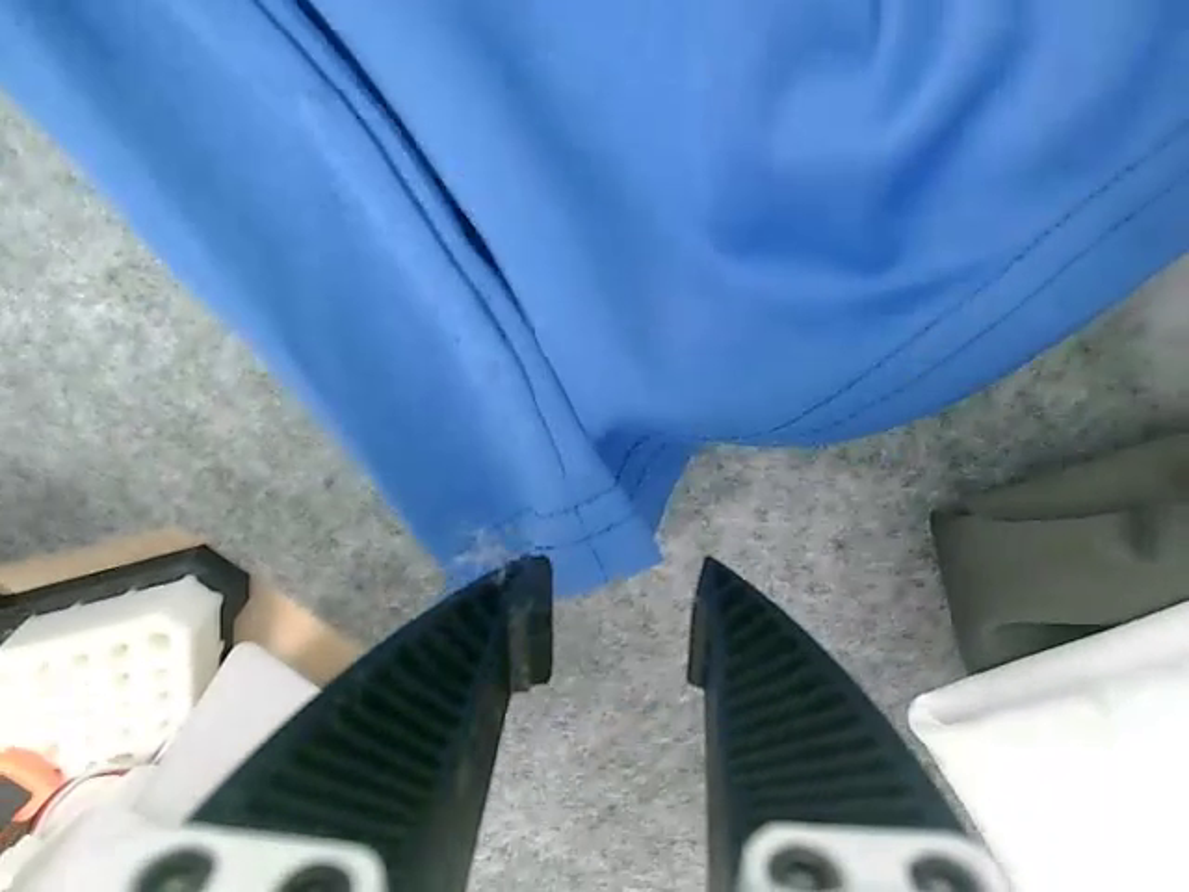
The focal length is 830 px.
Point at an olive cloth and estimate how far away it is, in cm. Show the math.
Position in the image: (1059, 560)
Edges: (1049, 466), (1103, 628)
Size in the image = √((1103 - 1049)² + (628 - 466)²) = 171 px
Physical size ≈ 3.3 cm
Distance from the camera = focal length · physical size / size in the image = 830 · 3.3 / 171 = 16.0 cm
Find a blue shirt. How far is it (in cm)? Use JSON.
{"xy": [651, 223], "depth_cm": 15.7}
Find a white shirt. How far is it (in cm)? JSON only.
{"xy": [1097, 746], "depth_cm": 15.5}
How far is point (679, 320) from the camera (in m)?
0.163
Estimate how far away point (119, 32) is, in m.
0.148
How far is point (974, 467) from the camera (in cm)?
18.3
